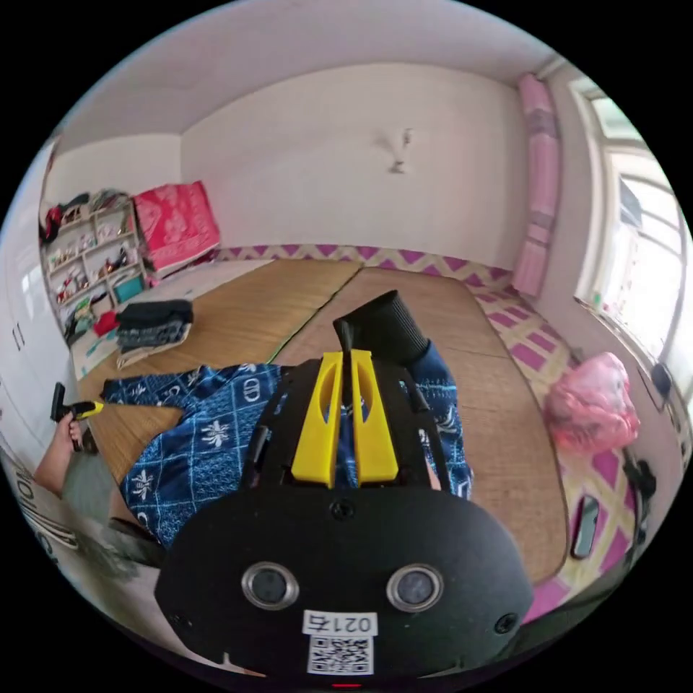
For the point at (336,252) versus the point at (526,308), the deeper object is the point at (336,252).
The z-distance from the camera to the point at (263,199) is 2.1 m.
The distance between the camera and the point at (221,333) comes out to 1.0 m.
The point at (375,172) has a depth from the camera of 1.7 m.
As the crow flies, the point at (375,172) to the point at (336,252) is 1.0 m.
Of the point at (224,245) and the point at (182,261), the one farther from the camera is the point at (224,245).
